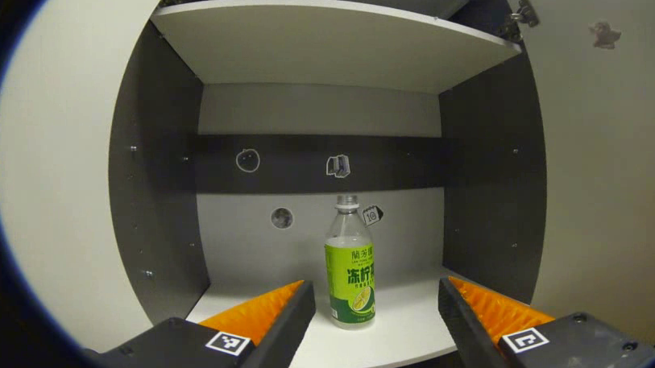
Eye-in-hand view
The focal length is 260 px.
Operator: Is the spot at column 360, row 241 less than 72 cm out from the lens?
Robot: yes
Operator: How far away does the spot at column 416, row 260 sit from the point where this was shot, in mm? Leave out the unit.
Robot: 515
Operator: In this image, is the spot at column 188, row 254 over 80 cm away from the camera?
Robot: no
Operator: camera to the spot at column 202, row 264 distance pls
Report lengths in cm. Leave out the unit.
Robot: 43.2
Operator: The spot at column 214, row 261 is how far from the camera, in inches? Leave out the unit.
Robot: 17.9
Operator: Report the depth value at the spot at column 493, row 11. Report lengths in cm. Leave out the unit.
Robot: 26.6
